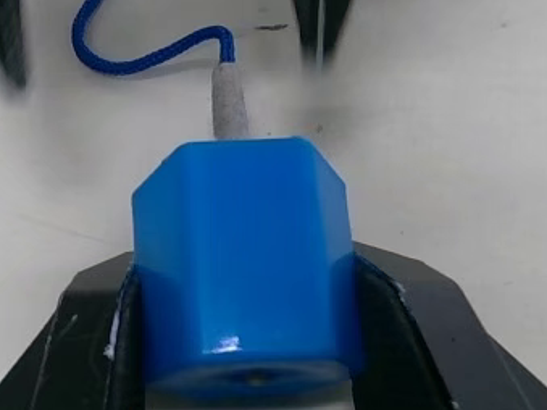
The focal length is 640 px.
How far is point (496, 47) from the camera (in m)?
0.119
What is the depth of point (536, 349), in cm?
9.4
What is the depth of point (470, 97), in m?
0.114
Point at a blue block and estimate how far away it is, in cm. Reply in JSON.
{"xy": [242, 238], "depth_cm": 7.7}
